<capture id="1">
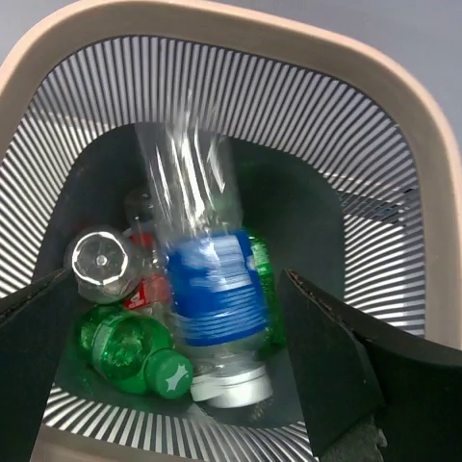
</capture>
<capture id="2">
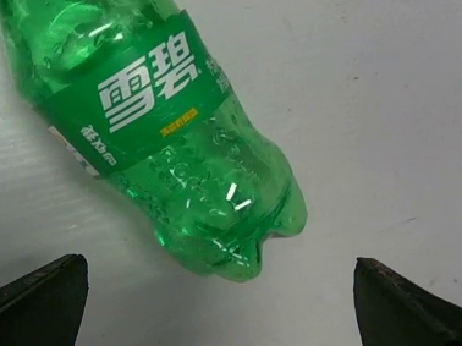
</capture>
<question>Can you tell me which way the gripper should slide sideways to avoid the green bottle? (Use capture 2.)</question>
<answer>right</answer>
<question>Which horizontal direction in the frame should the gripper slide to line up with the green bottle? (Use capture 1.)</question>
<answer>left</answer>
